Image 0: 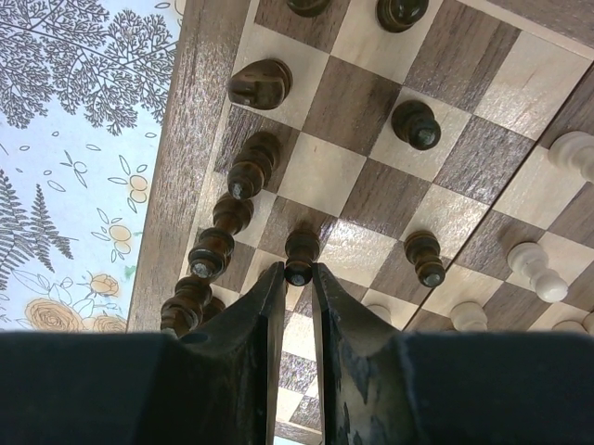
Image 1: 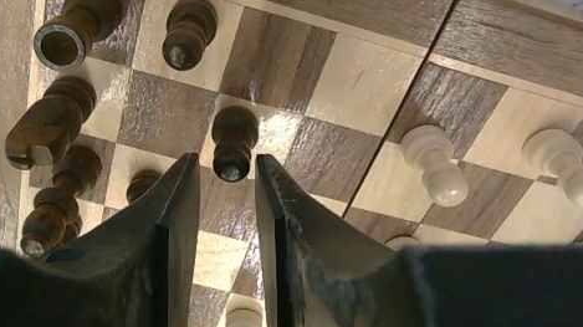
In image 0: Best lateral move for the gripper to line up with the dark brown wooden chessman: right.
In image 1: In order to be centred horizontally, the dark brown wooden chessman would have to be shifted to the right.
